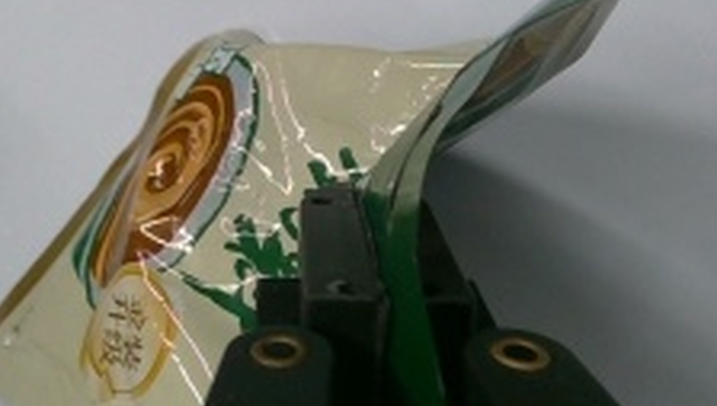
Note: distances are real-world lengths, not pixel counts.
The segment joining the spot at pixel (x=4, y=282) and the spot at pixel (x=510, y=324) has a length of 14.1 cm.
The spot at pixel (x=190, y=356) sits 14.9 cm from the camera.
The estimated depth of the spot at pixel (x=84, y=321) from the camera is 16.6 cm.
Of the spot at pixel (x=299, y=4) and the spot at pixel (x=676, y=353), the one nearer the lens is the spot at pixel (x=676, y=353).
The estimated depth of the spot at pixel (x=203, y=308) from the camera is 15.4 cm.
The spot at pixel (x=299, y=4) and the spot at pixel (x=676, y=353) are 14.5 cm apart.
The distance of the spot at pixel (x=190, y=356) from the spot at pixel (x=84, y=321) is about 3.6 cm.
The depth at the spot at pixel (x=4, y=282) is 19.4 cm.
